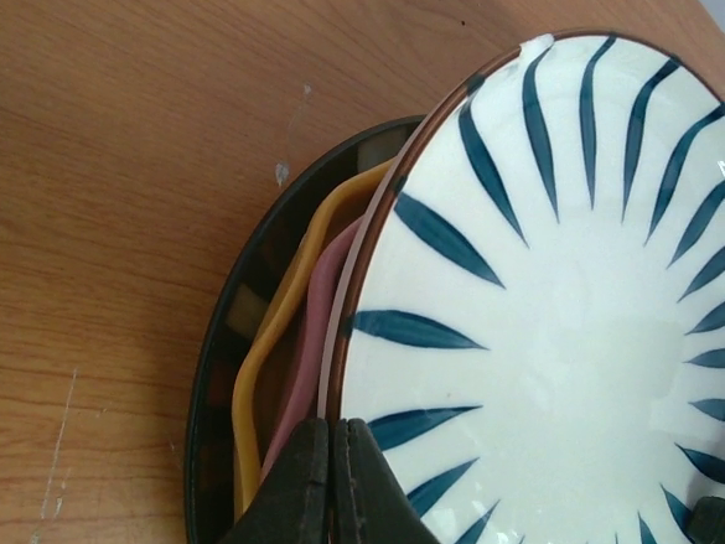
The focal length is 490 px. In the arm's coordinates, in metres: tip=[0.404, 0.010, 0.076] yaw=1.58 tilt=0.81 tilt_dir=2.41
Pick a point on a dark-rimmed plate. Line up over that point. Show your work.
Dark-rimmed plate: at (219, 383)
Going straight down, the gripper lands at: (268, 428)
Error right in the picture ≈ -0.009 m
Error up in the picture ≈ 0.010 m
Picture right, in the arm's axes = (cos(yaw), sin(yaw)) = (cos(1.58), sin(1.58)) = (-0.009, 1.000)
Picture up, in the arm's axes = (-sin(yaw), cos(yaw)) = (-1.000, -0.009)
Move = error right · picture right + error up · picture up = -0.009 · (-0.009, 1.000) + 0.010 · (-1.000, -0.009) = (-0.010, -0.009) m
Goal = tip + move = (0.404, 0.010) + (-0.010, -0.009) = (0.394, 0.001) m
Distance to move = √((-0.010)² + (-0.009)²) = 0.013 m
Lined up before the move (within 0.02 m)? 0.013 < 0.02, so yes
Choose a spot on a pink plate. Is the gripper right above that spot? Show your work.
Pink plate: at (305, 369)
Going straight down, the gripper lands at: (268, 428)
Error right in the picture ≈ 0.000 m
Error up in the picture ≈ 0.014 m
Picture right, in the arm's axes = (cos(yaw), sin(yaw)) = (cos(1.58), sin(1.58)) = (-0.009, 1.000)
Picture up, in the arm's axes = (-sin(yaw), cos(yaw)) = (-1.000, -0.009)
Move = error right · picture right + error up · picture up = 0.000 · (-0.009, 1.000) + 0.014 · (-1.000, -0.009) = (-0.014, 0.000) m
Goal = tip + move = (0.404, 0.010) + (-0.014, 0.000) = (0.390, 0.010) m
Distance to move = √((-0.014)² + 0.000²) = 0.014 m
Lined up (within 0.02 m)? 0.014 < 0.02, so yes
